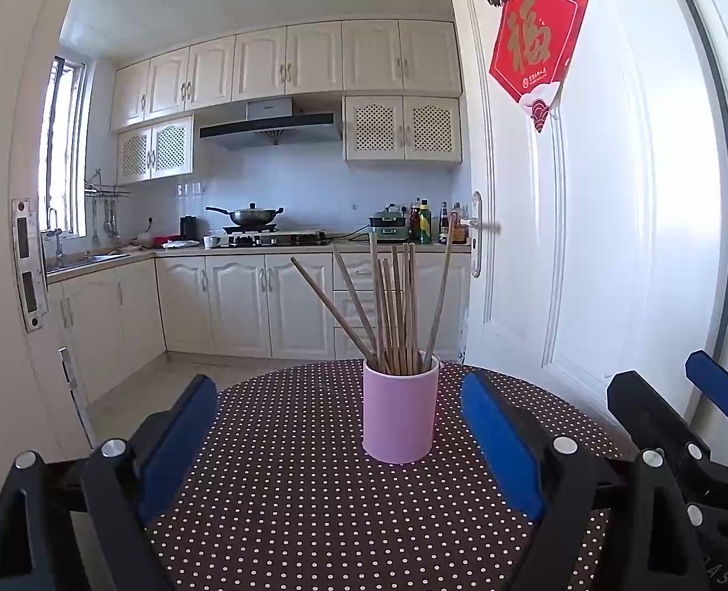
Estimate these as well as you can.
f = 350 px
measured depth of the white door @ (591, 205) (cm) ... 48.3
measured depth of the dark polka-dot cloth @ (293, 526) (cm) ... 25.2
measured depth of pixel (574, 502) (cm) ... 6.8
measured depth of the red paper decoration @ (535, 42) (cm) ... 50.4
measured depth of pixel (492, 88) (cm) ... 75.5
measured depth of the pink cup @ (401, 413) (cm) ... 32.6
